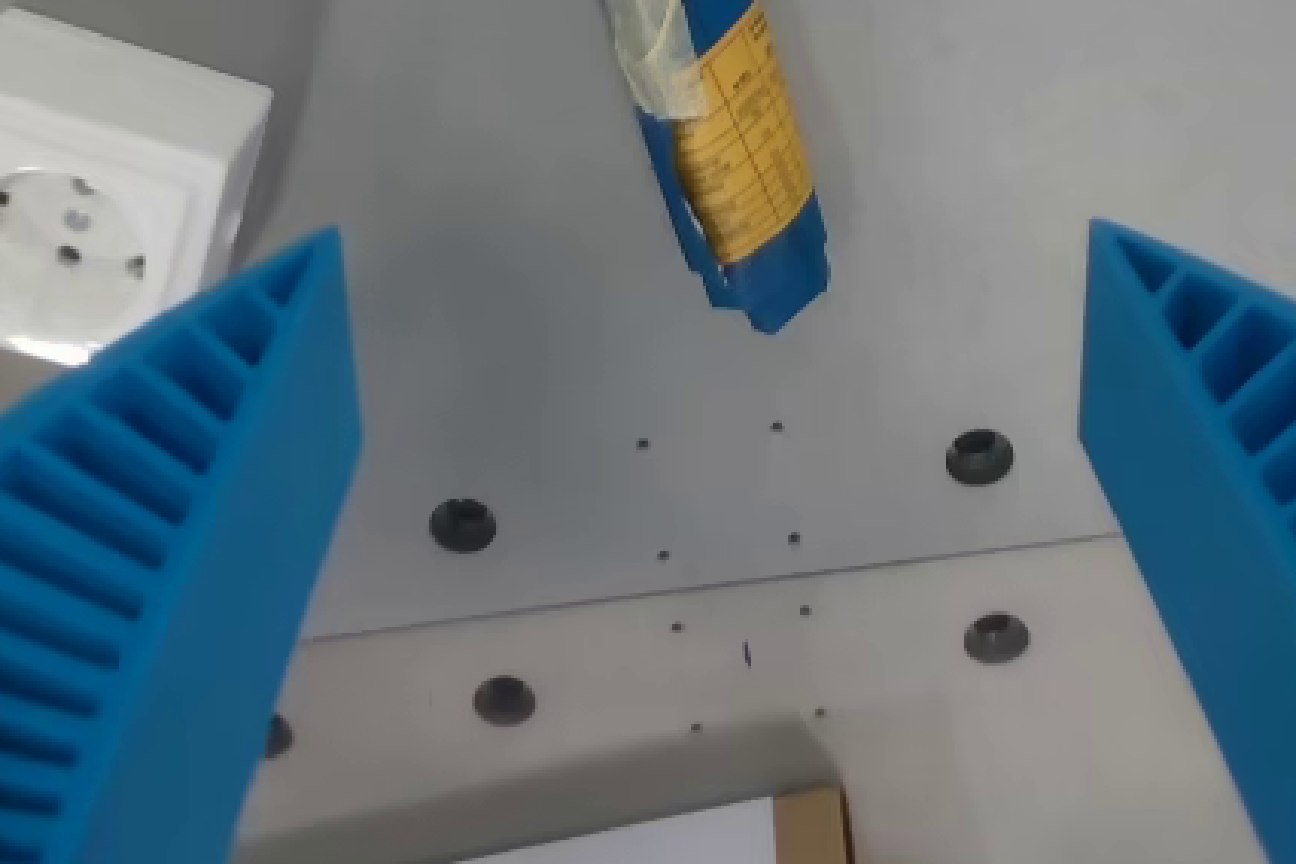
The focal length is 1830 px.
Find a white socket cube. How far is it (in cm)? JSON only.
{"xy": [89, 159], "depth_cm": 40.0}
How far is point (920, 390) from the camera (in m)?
0.482
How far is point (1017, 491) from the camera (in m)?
0.496
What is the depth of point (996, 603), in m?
0.513
